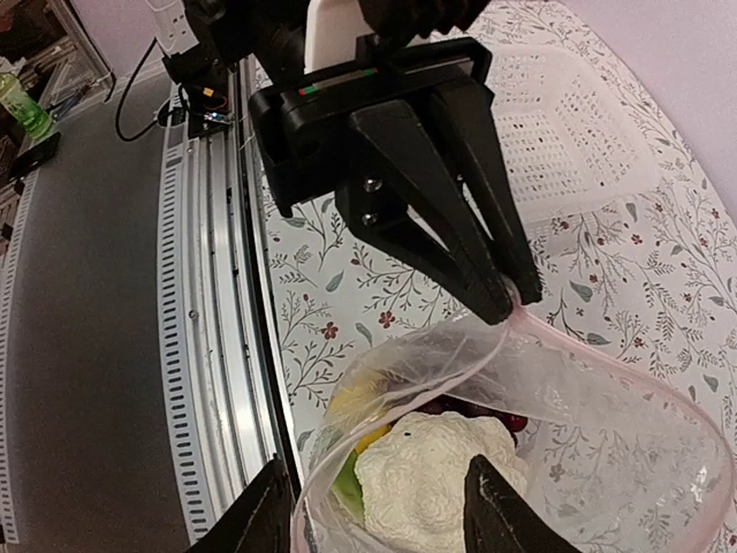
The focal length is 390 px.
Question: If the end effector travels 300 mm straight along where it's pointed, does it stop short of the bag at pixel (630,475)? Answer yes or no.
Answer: no

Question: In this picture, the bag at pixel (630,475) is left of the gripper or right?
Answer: right

